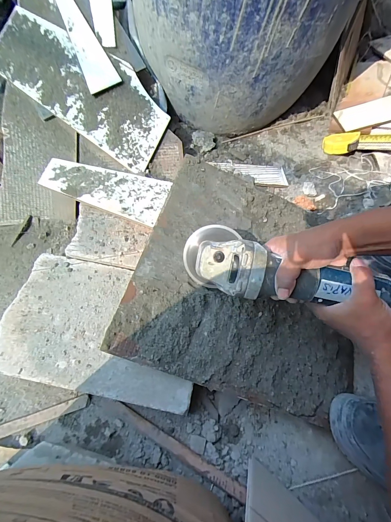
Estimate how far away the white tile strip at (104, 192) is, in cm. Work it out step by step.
Edges: (47, 164), (163, 206)
Real size ≈ 24.4 cm
Size in the image = √((163 - 47)² + (206 - 164)²) = 123 px
Focal length ≈ 270 px
Distance = focal length × real size / size in the image = 270 × 24.4 / 123 = 53.6 cm
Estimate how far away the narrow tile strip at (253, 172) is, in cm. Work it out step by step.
Edges: (209, 164), (284, 171)
Real size ≈ 18.4 cm
Size in the image = √((284 - 209)² + (171 - 164)²) = 75 px
Distance = focal length × real size / size in the image = 270 × 18.4 / 75 = 66.2 cm
